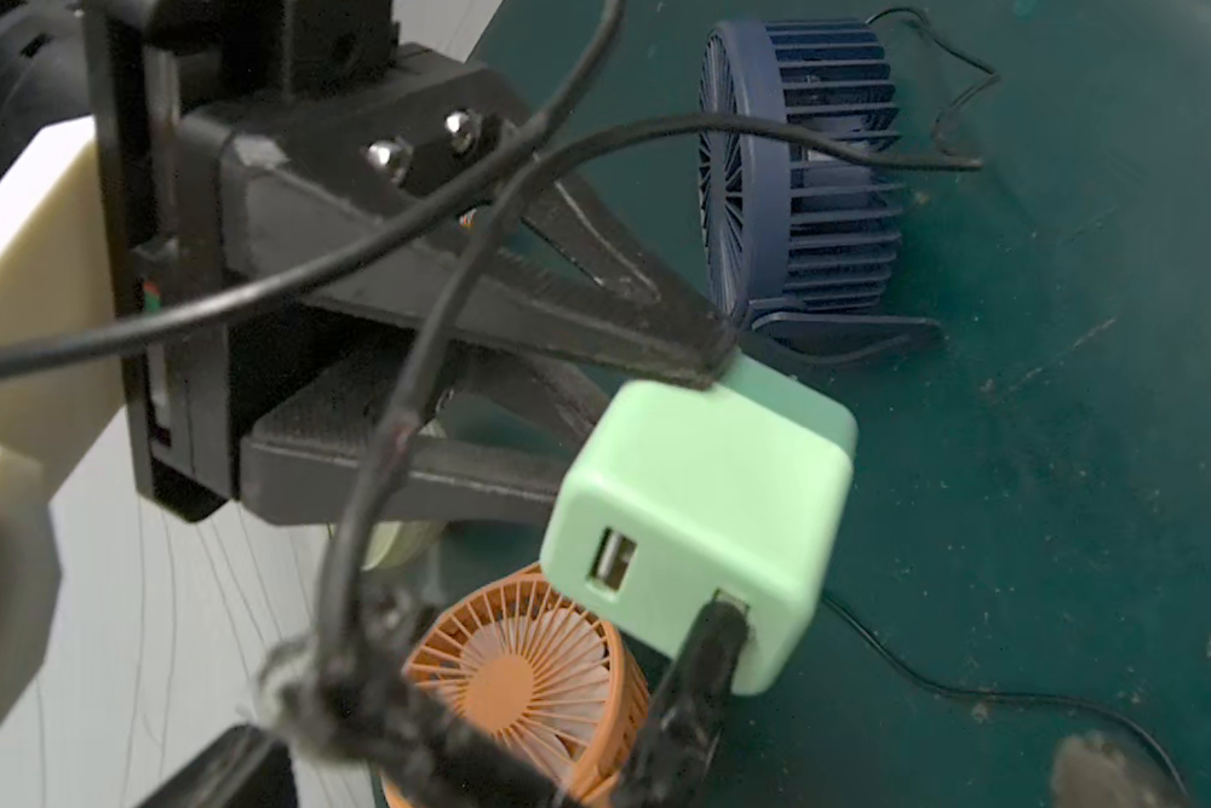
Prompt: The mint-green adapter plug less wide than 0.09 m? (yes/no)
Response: Yes.

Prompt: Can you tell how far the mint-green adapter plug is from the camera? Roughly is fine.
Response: 0.12 m, roughly.

